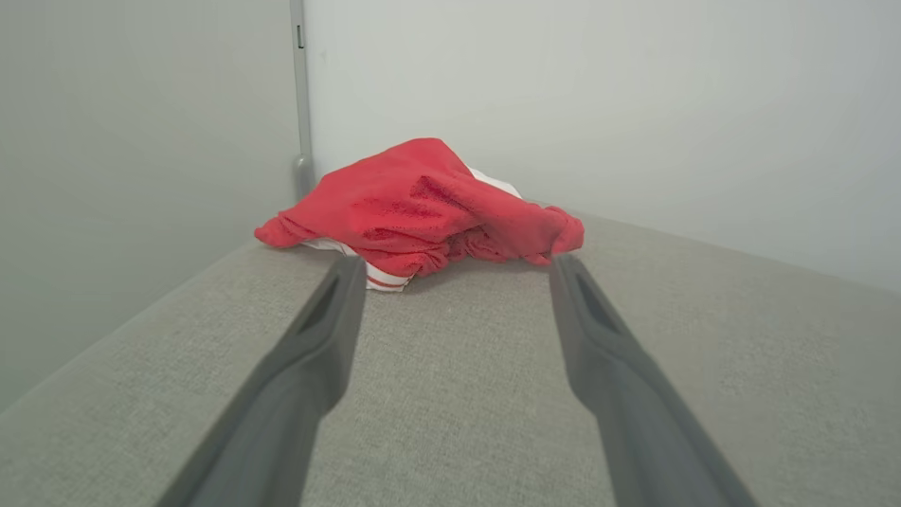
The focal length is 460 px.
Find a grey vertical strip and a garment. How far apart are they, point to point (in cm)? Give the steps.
Grey vertical strip: pixel (305, 165), depth: about 84.3 cm
Garment: pixel (402, 210), depth: about 31.4 cm
Offset in the image plane: about 28.2 cm
Depth offset = 84.3 - 31.4 = 52.9 cm
Straight-line distance = sqrt(offset in the image plane^2 + depth offset^2) = sqrt(28.2^2 + 52.9^2) = 59.9 cm
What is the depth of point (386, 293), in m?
0.335
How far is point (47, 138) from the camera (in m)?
0.445
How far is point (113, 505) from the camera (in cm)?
20.7
